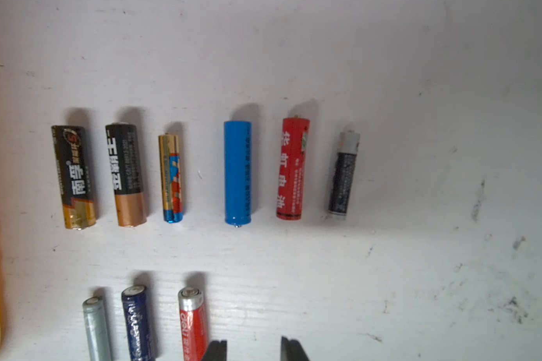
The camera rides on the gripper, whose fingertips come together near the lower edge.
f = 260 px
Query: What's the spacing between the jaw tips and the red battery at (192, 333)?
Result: 0.059 m.
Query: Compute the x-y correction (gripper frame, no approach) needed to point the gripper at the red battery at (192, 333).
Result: 0.031 m left and 0.034 m down.
